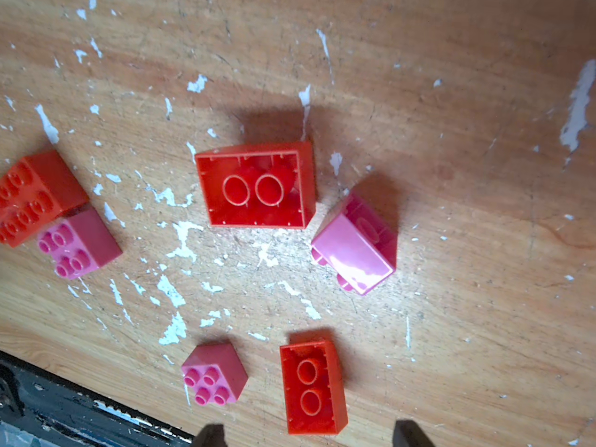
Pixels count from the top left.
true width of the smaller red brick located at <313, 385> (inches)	1.4
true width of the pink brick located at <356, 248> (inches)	1.2
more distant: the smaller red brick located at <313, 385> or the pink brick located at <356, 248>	smaller red brick
